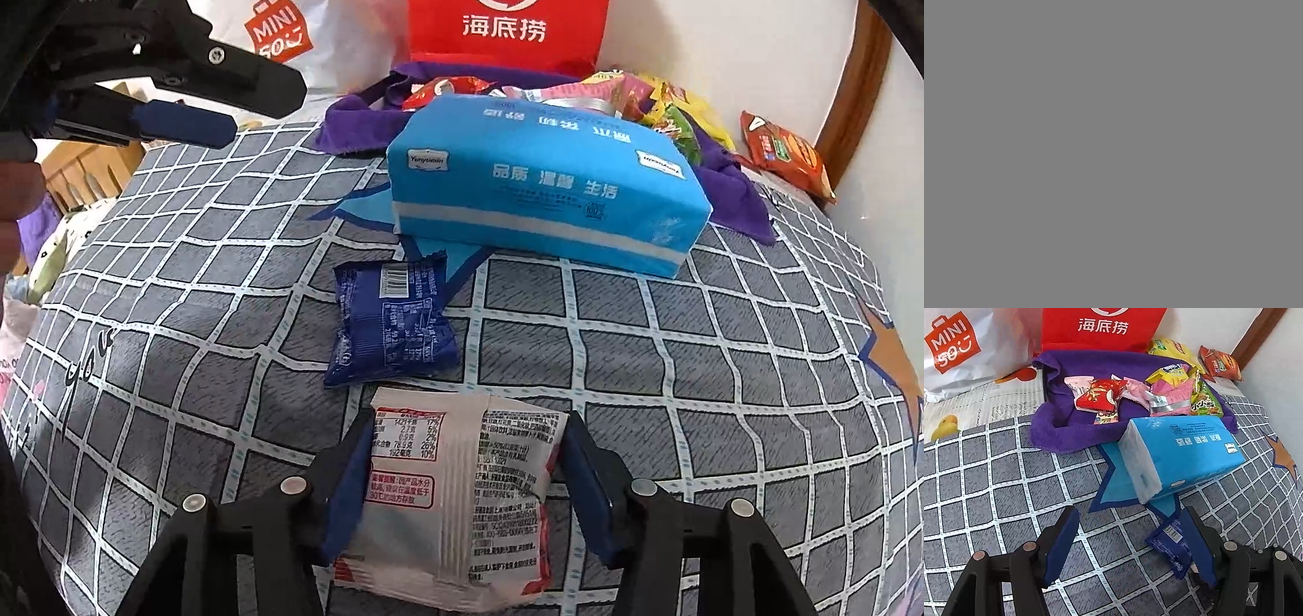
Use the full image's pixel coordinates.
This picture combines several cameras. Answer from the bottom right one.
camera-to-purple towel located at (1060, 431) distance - 7.6 inches.
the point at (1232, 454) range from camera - 8.3 inches.
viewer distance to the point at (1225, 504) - 9.2 inches.
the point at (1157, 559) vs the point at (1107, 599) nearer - The point at (1107, 599).
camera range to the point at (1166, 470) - 6.8 inches.
